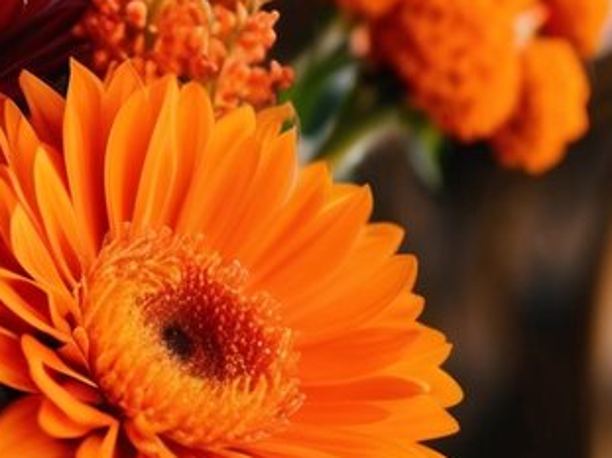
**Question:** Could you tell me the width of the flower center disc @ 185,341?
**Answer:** roughly 4.7 centimeters

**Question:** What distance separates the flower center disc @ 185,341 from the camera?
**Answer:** roughly 72.5 centimeters

